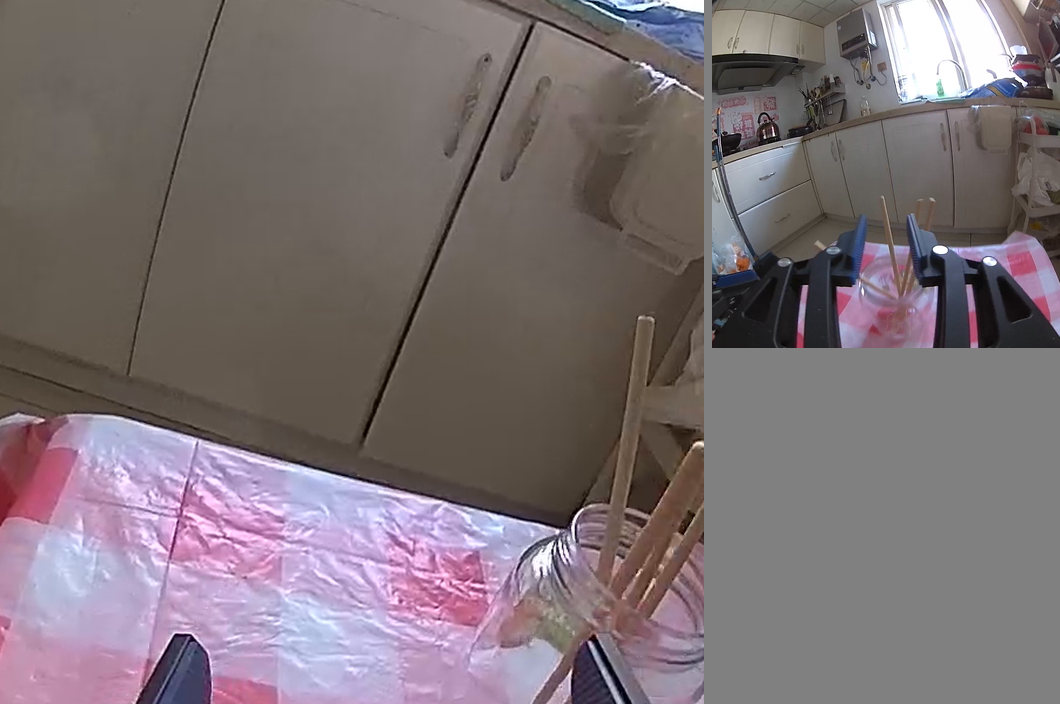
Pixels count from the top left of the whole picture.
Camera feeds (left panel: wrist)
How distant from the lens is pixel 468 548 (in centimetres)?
38.7

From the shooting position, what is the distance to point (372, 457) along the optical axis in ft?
3.583

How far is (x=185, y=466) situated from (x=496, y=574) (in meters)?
0.176

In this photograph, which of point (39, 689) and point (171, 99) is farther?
point (171, 99)

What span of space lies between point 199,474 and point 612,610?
229 mm

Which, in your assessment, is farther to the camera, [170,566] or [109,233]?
[109,233]

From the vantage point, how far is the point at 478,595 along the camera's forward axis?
0.355 m

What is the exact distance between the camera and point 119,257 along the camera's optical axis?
0.996 m

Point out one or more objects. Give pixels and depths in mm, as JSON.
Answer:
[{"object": "red-and-white checked cloth", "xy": [275, 594], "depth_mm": 312}]

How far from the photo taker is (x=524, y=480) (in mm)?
1072

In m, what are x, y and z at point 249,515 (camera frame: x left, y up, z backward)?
(0.051, -0.080, -0.353)

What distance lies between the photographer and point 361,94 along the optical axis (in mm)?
875

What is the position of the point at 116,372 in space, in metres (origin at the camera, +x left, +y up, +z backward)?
(0.362, -0.023, -1.079)

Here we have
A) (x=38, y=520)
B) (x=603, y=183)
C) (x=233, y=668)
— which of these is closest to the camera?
(x=233, y=668)

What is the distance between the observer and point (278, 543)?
0.342 m

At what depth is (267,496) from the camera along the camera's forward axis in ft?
1.213

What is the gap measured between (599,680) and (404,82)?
33.82 inches

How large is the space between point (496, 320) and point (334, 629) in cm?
71.9
